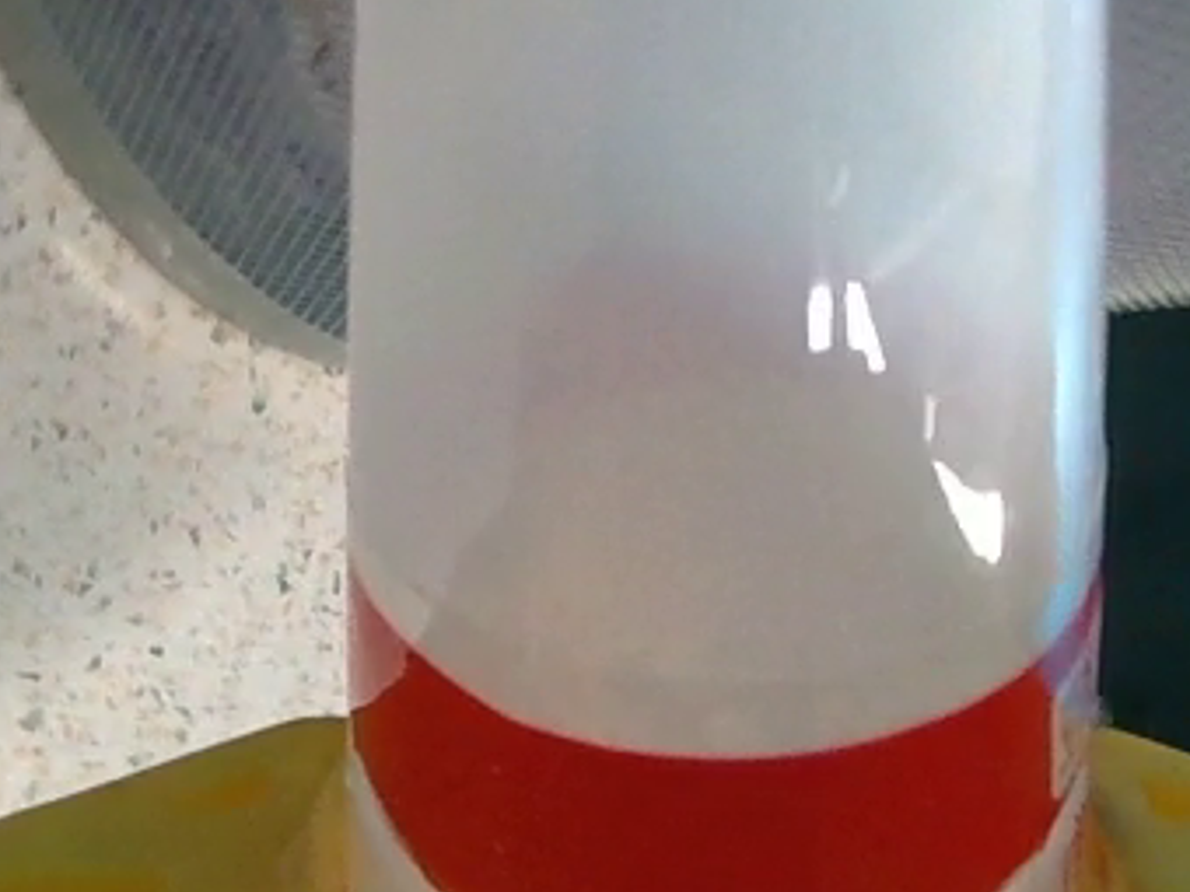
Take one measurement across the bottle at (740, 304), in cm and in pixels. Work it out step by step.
Actual span ≈ 3.2 cm
Edges: (351, 304), (1100, 304)
Span in the image = 1100 - 351 = 749 px
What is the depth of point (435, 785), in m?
0.06
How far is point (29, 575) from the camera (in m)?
0.23
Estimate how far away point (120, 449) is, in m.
0.25
